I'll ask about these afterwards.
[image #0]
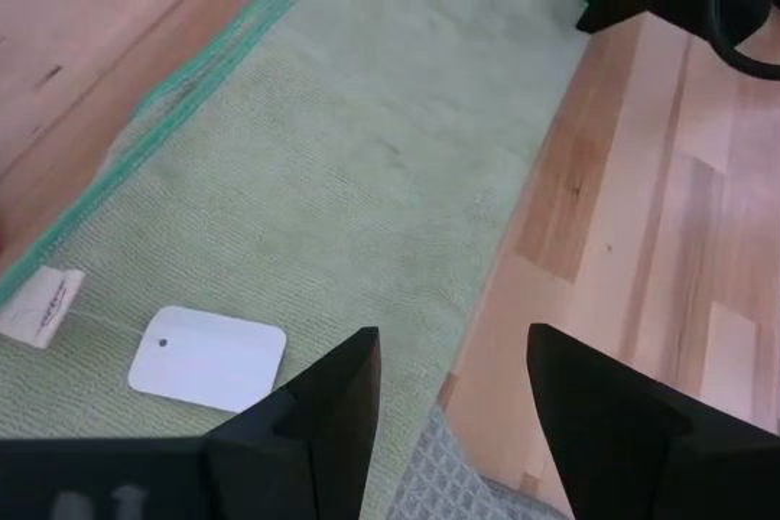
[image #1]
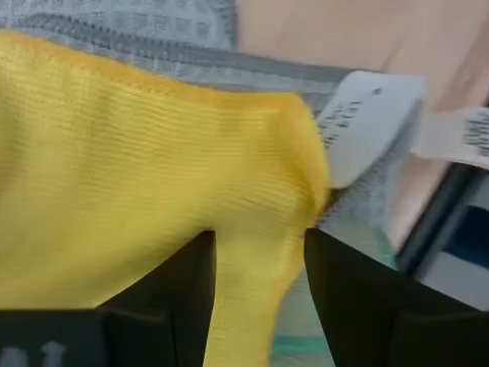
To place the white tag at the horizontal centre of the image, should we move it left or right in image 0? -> Right
